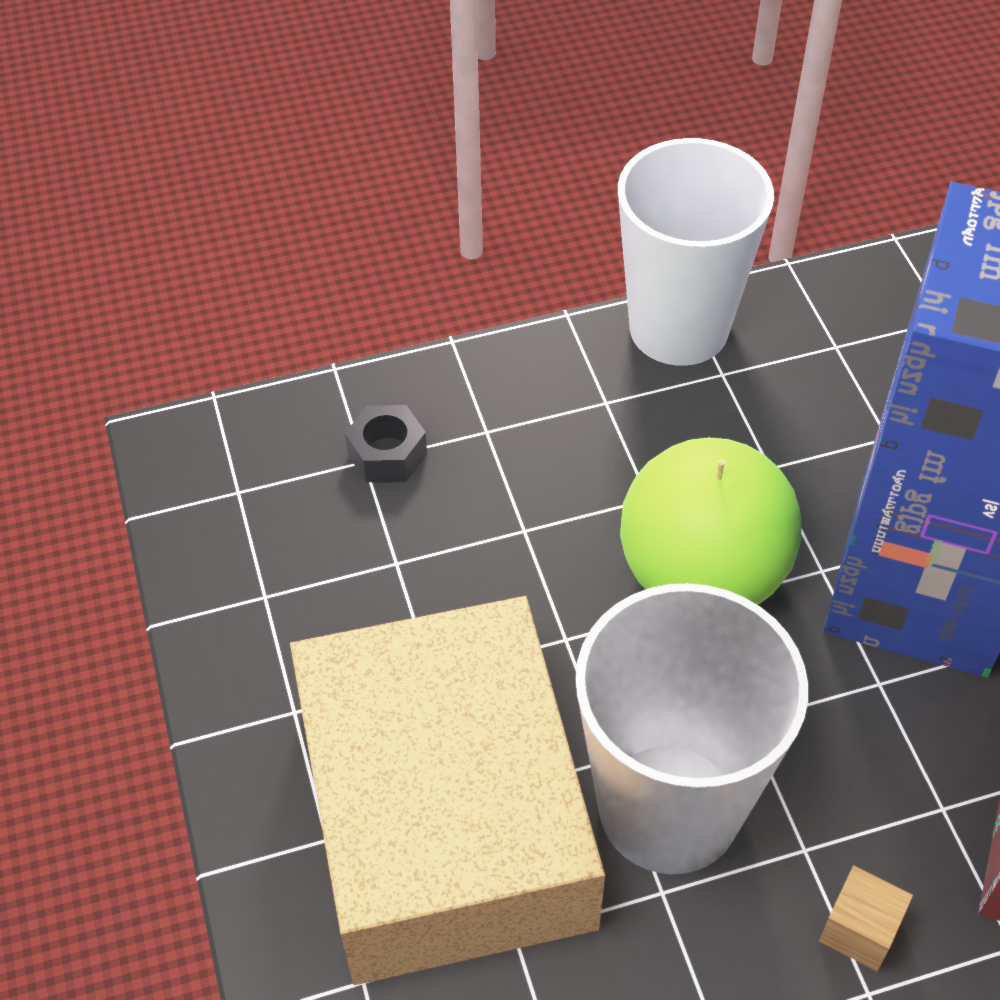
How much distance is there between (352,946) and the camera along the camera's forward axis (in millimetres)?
560

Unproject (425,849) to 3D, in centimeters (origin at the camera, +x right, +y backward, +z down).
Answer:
(-2.7, -56.6, 12.5)

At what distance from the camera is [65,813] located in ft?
4.999

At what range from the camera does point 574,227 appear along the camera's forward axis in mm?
1984

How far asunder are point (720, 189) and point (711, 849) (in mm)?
314

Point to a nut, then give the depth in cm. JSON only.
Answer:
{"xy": [386, 427], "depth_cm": 73.8}

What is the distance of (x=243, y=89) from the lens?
7.040ft

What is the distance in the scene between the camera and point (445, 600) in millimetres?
691

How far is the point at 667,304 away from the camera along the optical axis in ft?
2.393

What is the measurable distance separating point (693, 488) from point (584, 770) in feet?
0.402

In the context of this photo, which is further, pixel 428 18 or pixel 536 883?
pixel 428 18

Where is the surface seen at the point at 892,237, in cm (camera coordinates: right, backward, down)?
(20.3, -81.9, -13.6)

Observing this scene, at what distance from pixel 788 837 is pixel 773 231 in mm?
1384

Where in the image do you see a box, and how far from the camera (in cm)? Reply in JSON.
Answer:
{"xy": [445, 790], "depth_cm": 57.9}

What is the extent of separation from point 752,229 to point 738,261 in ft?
0.060

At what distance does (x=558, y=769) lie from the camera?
58.3 cm

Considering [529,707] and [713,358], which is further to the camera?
[713,358]

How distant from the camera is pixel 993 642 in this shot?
25.36 inches

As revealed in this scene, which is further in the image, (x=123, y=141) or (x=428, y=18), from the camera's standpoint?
(x=428, y=18)
